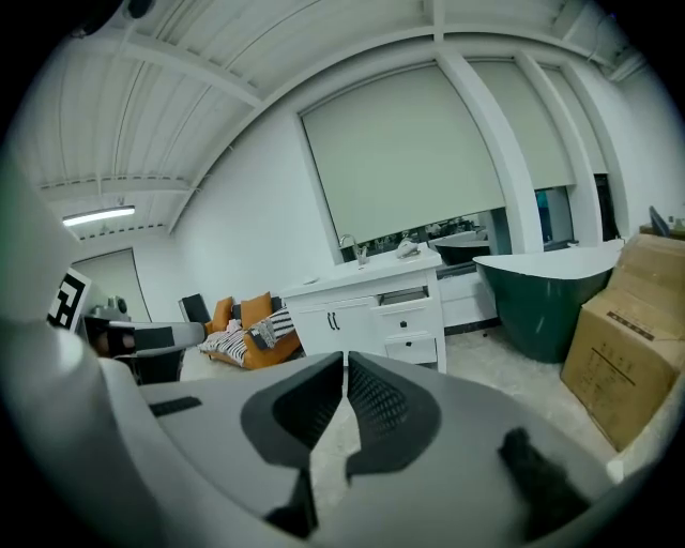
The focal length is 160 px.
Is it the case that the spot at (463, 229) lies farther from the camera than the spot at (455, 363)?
yes

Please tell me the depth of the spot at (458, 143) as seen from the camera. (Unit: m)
Around 1.00 meters.

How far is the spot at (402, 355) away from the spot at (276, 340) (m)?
Around 1.02 meters.

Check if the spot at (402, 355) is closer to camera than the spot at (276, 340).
yes

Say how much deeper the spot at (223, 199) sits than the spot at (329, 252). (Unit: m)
The gap is 0.43 meters.

